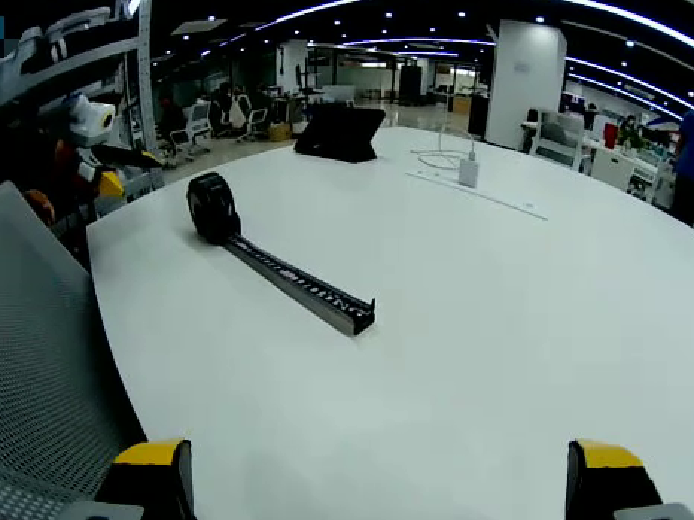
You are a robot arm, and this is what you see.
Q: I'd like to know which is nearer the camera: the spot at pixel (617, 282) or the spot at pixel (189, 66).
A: the spot at pixel (617, 282)
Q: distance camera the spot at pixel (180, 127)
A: approximately 3.99 meters
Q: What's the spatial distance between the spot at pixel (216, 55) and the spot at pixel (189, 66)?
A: approximately 0.58 meters
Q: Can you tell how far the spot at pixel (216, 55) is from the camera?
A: approximately 4.93 meters
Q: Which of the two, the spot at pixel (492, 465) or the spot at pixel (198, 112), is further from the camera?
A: the spot at pixel (198, 112)
